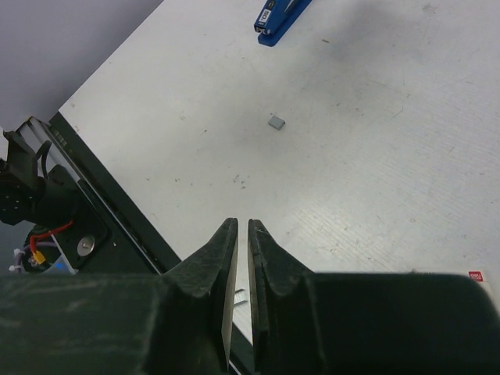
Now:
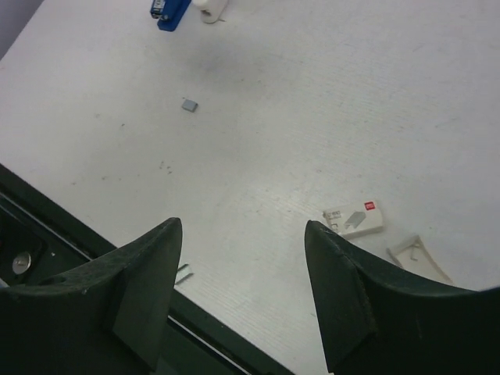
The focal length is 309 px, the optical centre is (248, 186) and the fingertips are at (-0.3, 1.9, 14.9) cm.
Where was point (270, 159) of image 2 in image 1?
[356, 196]
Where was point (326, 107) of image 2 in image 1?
[433, 149]
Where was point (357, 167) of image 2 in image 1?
[463, 225]
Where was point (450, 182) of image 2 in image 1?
out of view
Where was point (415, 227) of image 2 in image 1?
out of view
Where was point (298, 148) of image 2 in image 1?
[391, 189]
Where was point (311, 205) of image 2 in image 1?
[397, 257]
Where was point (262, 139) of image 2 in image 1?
[349, 171]
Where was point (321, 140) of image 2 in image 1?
[421, 185]
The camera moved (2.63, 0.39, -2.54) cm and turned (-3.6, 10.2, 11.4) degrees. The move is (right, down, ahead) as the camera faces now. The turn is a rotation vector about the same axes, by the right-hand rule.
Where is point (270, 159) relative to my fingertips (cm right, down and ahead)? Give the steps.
Same point in image 1: (356, 196)
Lens distortion: small
Corrected for the turn = (356, 196) rotated by (3.6, -10.2, -11.4) degrees = (296, 161)
Shift in x = 296 - 270 = 26 px
Pixels from centre = 296 - 248 = 48 px
Depth = (focal length · move right - pixels from centre · move ahead) / shift = (309 · 2.63 - 48 · (-2.54)) / 26 = (812.67 - (-121.92)) / 26 = 934.59 / 26 = 35.9 cm
Right of the camera = (x - centre x) · depth / focal length = (270 - 248) · 35.9 / 309 = 2.6 cm
Down from the camera = (y - centre y) · depth / focal length = (159 - 186) · 35.9 / 309 = -3.1 cm
Offset = (right, down, depth) - fingertips = (2.6, -3.1, 35.9) - (-0.3, 1.9, 14.9) = (2.9, -5.0, 21.0) cm
Between the fingers? no
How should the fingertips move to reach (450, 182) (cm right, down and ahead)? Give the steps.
Same point in image 1: out of view, so can't triangulate
Estimated depth ≈ 30.1 cm
Right of the camera ≈ 20.0 cm
Down from the camera ≈ -0.4 cm
Offset = (right, down, depth) - fingertips = (20.0, -0.4, 30.1) - (-0.3, 1.9, 14.9) = (20.3, -2.3, 15.2) cm
Between the fingers? no
